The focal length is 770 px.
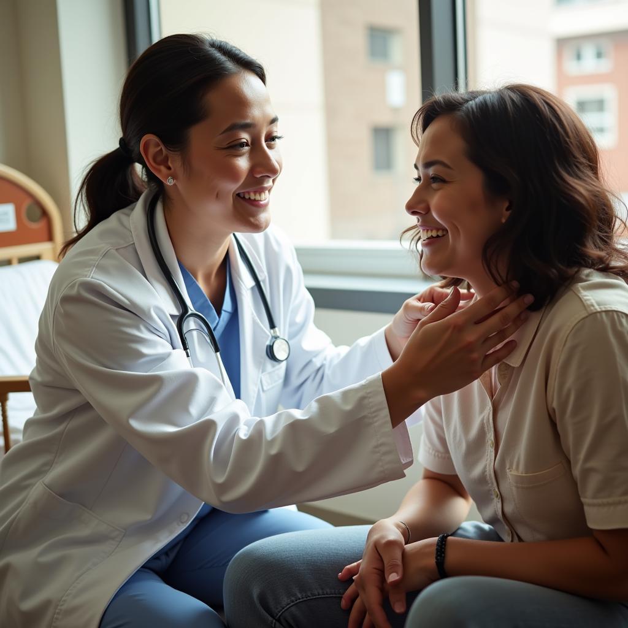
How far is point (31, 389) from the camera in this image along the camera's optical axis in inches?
57.3

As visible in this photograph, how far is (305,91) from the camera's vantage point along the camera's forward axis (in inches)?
147

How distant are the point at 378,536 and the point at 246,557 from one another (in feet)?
0.71

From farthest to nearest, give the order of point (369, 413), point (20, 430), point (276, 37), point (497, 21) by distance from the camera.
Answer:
point (276, 37) > point (497, 21) > point (20, 430) > point (369, 413)

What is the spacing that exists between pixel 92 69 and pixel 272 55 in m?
0.99

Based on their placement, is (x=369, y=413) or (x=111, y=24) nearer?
(x=369, y=413)

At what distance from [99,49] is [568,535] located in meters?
2.33

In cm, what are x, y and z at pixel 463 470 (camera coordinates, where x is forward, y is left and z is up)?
(125, -24, -25)

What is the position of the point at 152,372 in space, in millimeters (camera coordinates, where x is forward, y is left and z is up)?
(1245, 261, -95)

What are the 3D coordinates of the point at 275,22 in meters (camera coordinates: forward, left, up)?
(3.36, 0.17, 1.27)

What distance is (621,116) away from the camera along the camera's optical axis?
2.31 meters

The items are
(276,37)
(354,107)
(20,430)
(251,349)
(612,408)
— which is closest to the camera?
(612,408)

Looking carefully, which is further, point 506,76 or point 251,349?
point 251,349

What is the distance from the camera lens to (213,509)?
152 centimetres

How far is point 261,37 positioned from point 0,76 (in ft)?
3.71

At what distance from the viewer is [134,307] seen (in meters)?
1.29

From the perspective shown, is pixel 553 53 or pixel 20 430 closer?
pixel 20 430

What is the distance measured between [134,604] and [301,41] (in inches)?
115

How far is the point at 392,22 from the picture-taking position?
4.17m

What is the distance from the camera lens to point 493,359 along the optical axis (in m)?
1.11

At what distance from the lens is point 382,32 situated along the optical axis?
13.6 ft

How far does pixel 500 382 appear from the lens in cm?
116

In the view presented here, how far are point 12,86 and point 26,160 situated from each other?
0.26m
